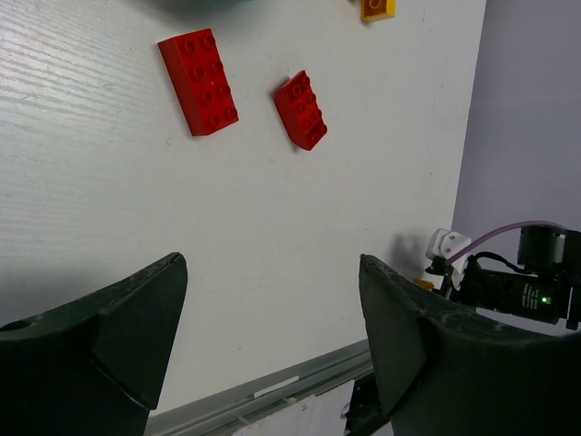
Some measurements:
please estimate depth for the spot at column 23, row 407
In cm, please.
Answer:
6.0 cm.
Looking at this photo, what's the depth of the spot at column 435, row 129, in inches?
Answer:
23.8 in.
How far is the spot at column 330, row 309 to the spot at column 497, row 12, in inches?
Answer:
29.3 in.
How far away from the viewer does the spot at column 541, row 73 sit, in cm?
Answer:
70.6 cm.
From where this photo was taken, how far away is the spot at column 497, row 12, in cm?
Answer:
76.1 cm.
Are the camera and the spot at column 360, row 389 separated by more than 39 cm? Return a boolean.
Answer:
True
